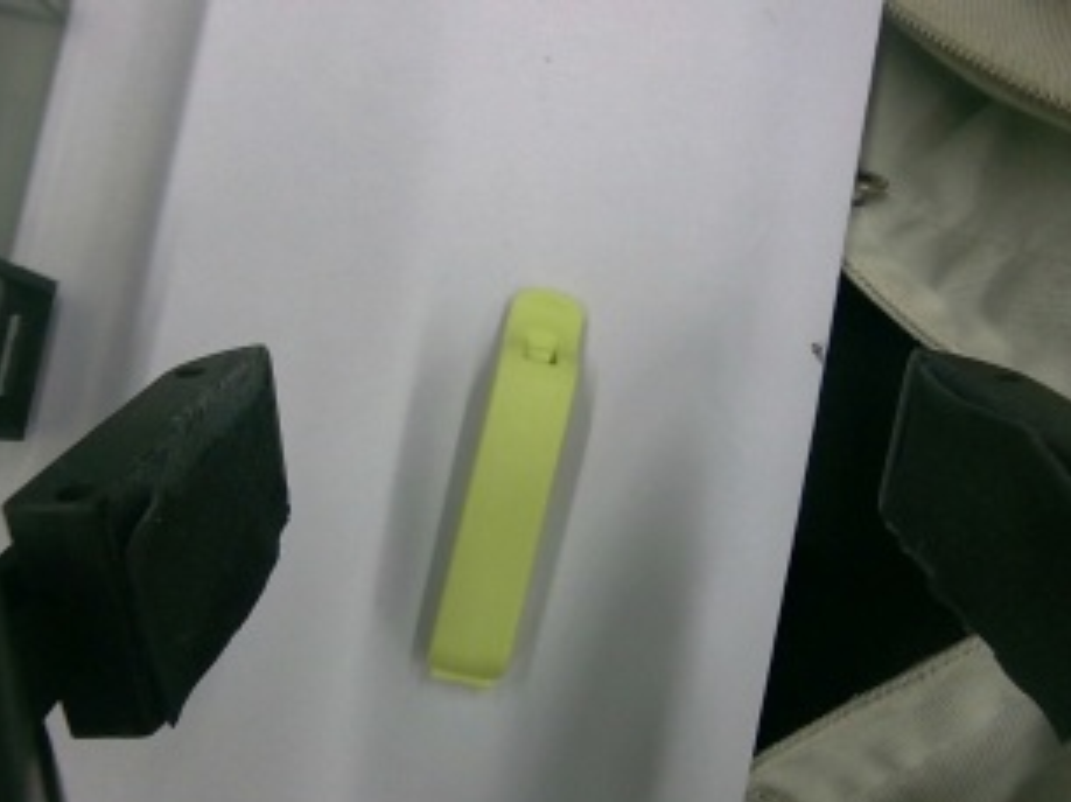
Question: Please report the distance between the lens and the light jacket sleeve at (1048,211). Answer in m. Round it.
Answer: In this image, the depth of the light jacket sleeve at (1048,211) is roughly 0.19 m.

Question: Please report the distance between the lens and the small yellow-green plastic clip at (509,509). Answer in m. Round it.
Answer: In this image, the depth of the small yellow-green plastic clip at (509,509) is roughly 0.13 m.

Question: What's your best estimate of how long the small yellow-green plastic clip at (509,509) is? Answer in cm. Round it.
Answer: The object referred to as the small yellow-green plastic clip at (509,509) is roughly 7 cm long.

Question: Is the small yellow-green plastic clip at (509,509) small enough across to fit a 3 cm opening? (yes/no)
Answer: yes

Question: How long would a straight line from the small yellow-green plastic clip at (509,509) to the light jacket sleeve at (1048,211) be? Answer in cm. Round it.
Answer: The real-world distance between the small yellow-green plastic clip at (509,509) and the light jacket sleeve at (1048,211) is approximately 16 cm.

